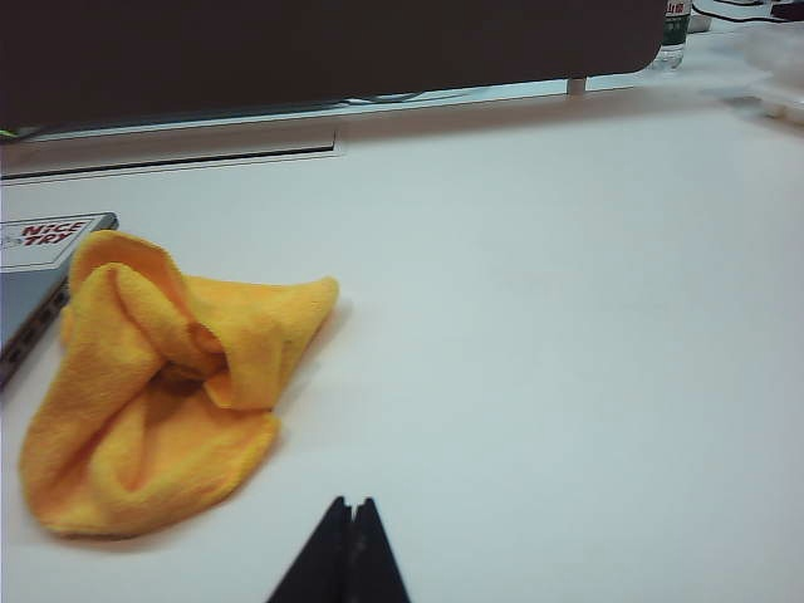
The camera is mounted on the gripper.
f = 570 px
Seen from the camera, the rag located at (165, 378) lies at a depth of 30.6 centimeters.
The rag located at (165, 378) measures 10.4 centimeters across.
